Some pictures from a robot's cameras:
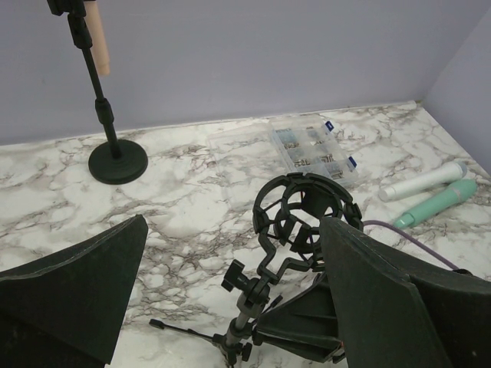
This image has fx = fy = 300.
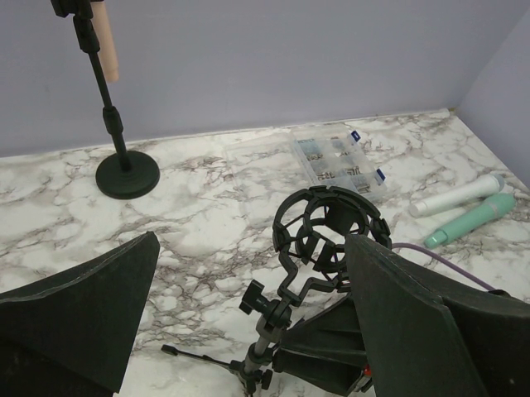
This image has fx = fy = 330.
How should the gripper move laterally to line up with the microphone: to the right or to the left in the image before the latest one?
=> left
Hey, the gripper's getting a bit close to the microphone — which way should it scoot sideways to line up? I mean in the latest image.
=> left
